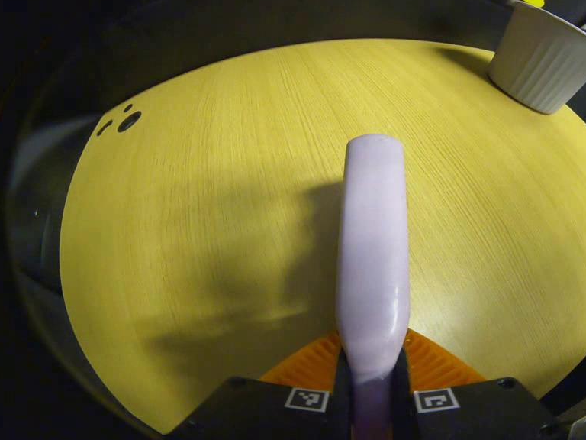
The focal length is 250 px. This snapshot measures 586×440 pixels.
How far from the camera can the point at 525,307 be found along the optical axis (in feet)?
0.44

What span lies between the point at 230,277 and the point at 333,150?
16.6 cm

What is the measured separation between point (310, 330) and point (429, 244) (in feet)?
0.42

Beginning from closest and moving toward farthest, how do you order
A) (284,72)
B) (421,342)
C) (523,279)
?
(421,342), (523,279), (284,72)

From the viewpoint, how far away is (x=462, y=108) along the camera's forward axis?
0.24m

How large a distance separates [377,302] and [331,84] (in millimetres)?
312

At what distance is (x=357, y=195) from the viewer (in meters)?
0.11

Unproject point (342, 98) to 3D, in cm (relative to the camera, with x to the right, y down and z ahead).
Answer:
(5.2, -17.2, 26.6)

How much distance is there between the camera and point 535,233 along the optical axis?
0.16 meters

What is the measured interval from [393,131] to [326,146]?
78 mm

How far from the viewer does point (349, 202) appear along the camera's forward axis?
0.377 ft

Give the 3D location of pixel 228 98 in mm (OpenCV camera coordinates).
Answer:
(-103, -185, 297)

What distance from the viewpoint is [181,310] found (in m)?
0.19

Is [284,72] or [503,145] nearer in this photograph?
[503,145]

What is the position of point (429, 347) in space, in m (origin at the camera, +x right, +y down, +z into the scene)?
(0.060, 0.072, 0.089)

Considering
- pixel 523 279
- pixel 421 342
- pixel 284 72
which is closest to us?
pixel 421 342

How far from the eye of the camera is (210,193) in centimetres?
23.4

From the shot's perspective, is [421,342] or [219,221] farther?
[219,221]

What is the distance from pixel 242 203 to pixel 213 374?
177 mm

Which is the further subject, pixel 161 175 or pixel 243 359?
pixel 161 175

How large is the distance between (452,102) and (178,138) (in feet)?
1.22

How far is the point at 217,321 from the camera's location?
0.18 m

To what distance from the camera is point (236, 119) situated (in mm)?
273
